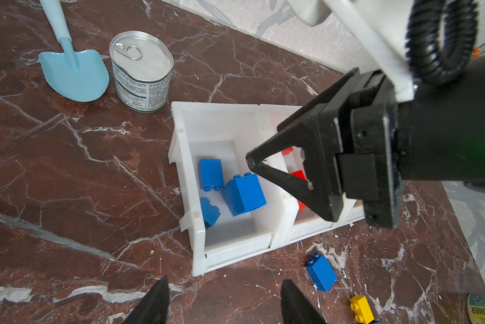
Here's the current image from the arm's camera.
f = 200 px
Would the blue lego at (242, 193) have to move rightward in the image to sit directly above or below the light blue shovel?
No
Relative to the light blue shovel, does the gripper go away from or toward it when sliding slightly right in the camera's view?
Away from
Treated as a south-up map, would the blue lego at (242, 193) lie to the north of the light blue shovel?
Yes
